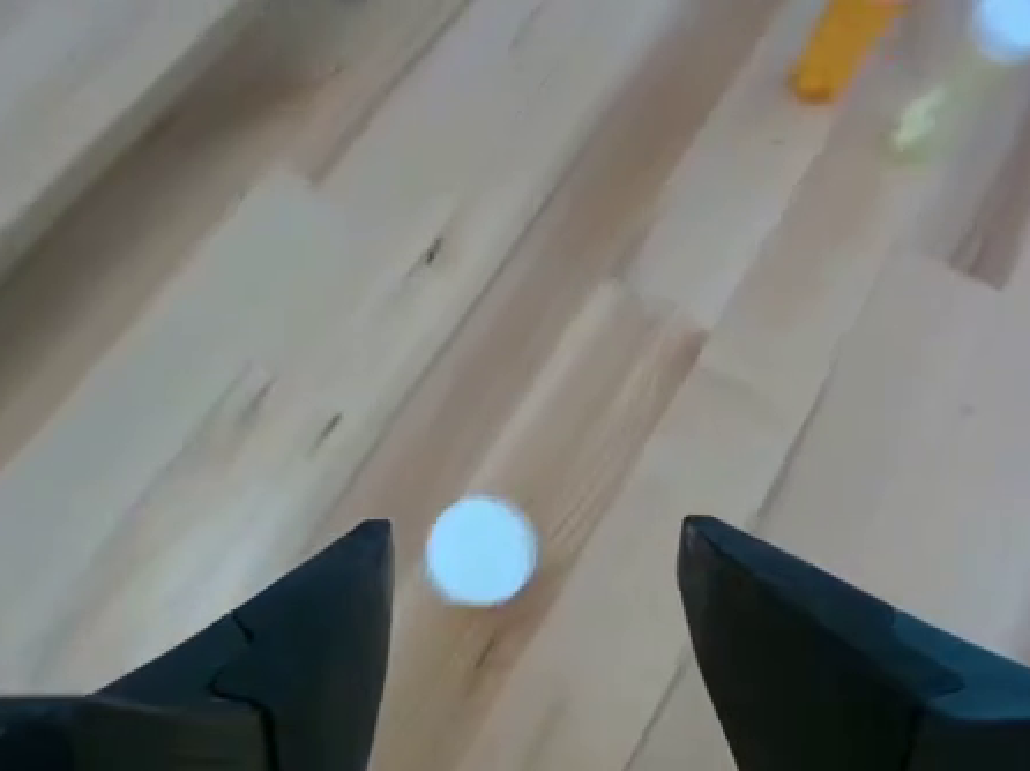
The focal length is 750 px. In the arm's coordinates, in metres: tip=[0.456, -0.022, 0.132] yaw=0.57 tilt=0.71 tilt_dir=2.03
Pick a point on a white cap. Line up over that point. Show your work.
White cap: pixel (483, 539)
Spot straight below the gripper: (463, 634)
Error right in the image ≈ 0.001 m
Error up in the image ≈ 0.017 m
Image right, in the arm's axes = (cos(yaw), sin(yaw)) = (cos(0.57), sin(0.57)) = (0.842, 0.540)
Image up, in the arm's axes = (-sin(yaw), cos(yaw)) = (-0.540, 0.842)
Move = error right × image right + error up × image up = 0.001 × (0.842, 0.540) + 0.017 × (-0.540, 0.842) = (-0.008, 0.015) m
Goal = tip + move = (0.456, -0.022) + (-0.008, 0.015) = (0.448, -0.007) m
Length of the move = √((-0.008)² + 0.015²) = 0.017 m
Lined up before the move (within 0.02 m)? 0.017 < 0.02, so yes
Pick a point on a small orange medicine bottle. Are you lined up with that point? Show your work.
Small orange medicine bottle: pixel (837, 70)
Spot straight below the gripper: (463, 634)
Error right in the image ≈ 0.147 m
Error up in the image ≈ 0.213 m
Image right, in the arm's axes = (cos(yaw), sin(yaw)) = (cos(0.57), sin(0.57)) = (0.842, 0.540)
Image up, in the arm's axes = (-sin(yaw), cos(yaw)) = (-0.540, 0.842)
Move = error right × image right + error up × image up = 0.147 × (0.842, 0.540) + 0.213 × (-0.540, 0.842) = (0.009, 0.259) m
Goal = tip + move = (0.456, -0.022) + (0.009, 0.259) = (0.465, 0.237) m
Length of the move = √(0.009² + 0.259²) = 0.259 m
Lined up (within 0.02 m)? 0.259 ≥ 0.02, so no
